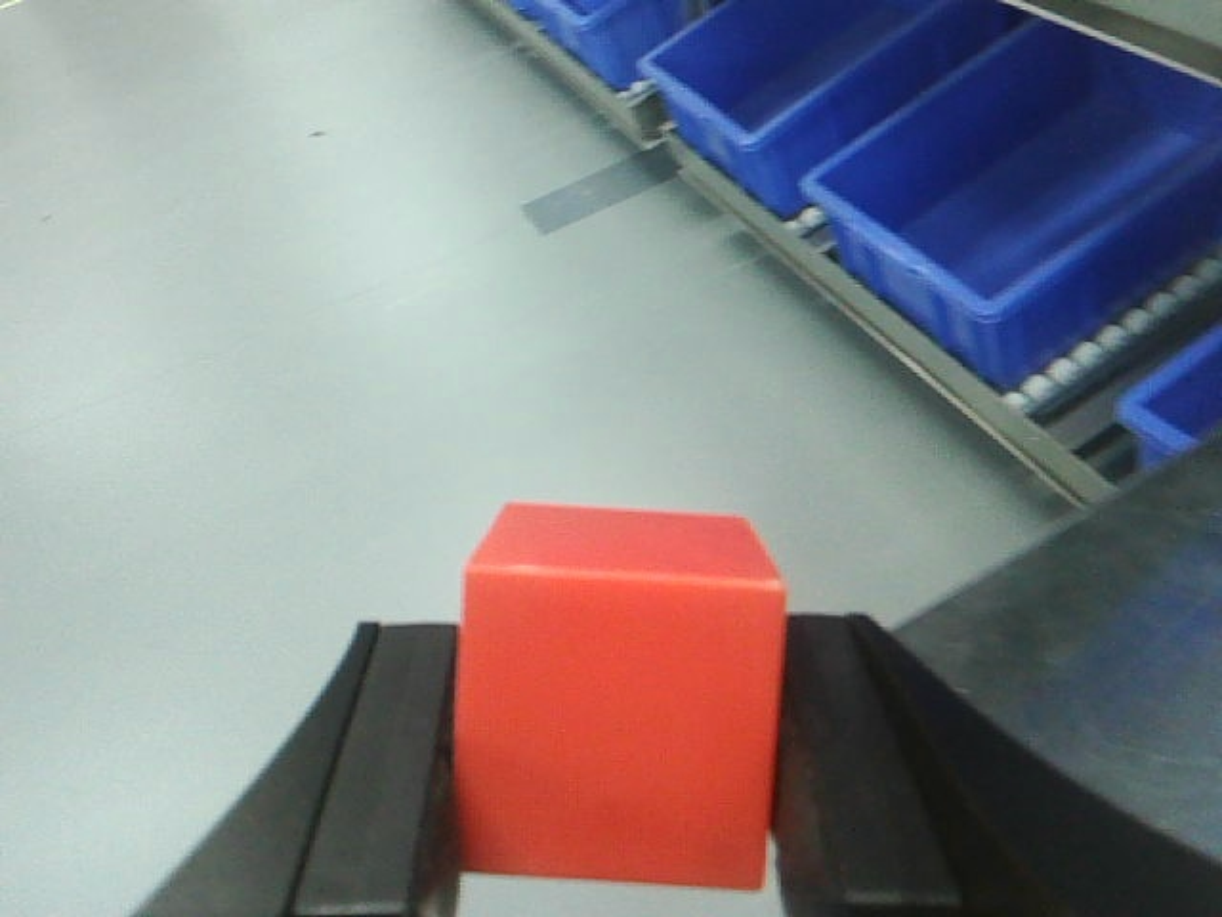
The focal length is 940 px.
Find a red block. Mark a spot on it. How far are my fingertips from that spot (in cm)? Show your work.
Where the fingertips would meet: at (609, 663), depth ≈ 12.0 cm
Red block: at (621, 644), depth ≈ 10.2 cm
Forward = object depth − fingertip depth = 10.2 − 12.0 = -1.8 cm
Right of the fingertips ≈ 0.1 cm
Down from the fingertips ≈ -0.7 cm
Straight-line distance = √(forward² + right² + down²) = √((-1.8)² + 0.1² + (-0.7)²) = 1.9 cm
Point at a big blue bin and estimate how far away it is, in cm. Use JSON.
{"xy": [1045, 186], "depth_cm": 172.6}
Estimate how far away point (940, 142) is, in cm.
168.9
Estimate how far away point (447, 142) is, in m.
1.950
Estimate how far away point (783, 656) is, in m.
0.101
